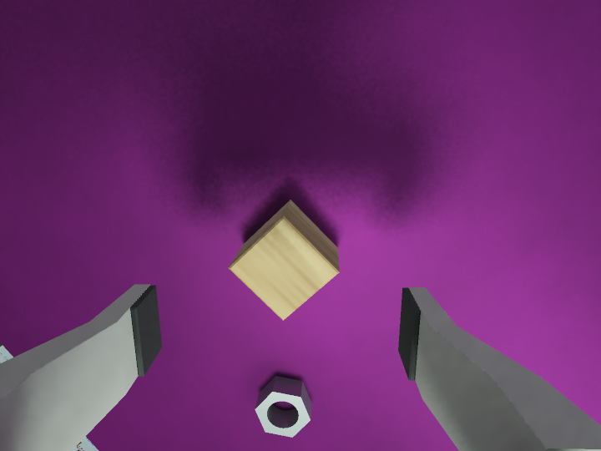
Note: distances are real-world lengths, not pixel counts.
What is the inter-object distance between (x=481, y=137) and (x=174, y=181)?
14.5 centimetres

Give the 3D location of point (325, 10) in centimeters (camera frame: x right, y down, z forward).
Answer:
(1.1, -9.2, 18.2)

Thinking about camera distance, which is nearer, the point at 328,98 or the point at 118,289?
the point at 328,98

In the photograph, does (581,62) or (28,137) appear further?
(28,137)

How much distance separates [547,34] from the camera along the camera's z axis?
0.178m

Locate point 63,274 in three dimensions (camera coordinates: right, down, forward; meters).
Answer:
(-0.125, 0.026, 0.223)

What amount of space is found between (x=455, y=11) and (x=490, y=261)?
0.375ft

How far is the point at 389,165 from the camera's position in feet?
0.647

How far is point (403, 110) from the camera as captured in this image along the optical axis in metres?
0.190

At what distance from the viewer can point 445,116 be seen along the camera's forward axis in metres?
0.190

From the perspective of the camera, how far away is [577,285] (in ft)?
0.678

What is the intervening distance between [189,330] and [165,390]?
0.137ft

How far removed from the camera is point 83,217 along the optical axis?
0.703 ft

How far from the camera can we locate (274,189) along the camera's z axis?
0.204 meters

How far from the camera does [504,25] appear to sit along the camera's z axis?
0.178 m

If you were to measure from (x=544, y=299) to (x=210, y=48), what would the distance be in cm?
19.8

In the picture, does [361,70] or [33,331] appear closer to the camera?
[361,70]
